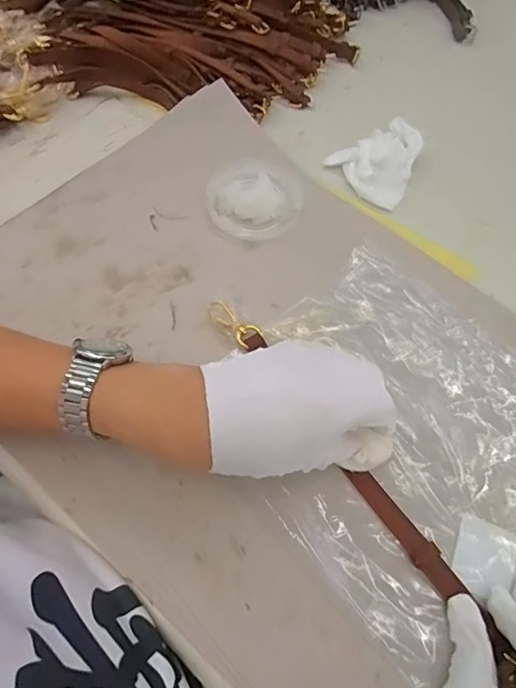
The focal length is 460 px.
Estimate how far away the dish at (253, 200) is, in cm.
49.3
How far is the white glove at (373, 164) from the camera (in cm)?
51.3
